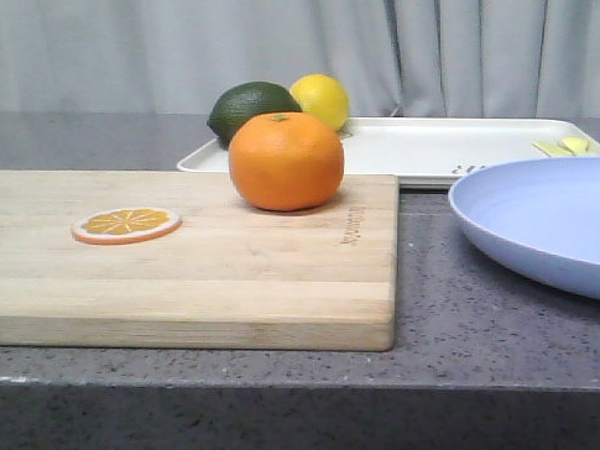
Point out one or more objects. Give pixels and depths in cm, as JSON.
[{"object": "orange fruit", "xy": [280, 161], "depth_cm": 36.2}, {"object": "yellow lemon", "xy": [318, 95], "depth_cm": 63.8}, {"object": "yellow plastic spoon", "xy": [575, 145], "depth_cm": 60.1}, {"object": "dark green lime", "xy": [240, 103], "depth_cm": 58.4}, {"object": "grey curtain", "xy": [394, 53], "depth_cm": 79.9}]
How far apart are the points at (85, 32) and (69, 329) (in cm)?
68.3
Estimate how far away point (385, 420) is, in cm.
25.0
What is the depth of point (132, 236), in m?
0.336
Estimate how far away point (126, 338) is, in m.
0.263
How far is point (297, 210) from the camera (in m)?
0.384
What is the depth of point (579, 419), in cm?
24.9
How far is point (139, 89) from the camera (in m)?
0.828
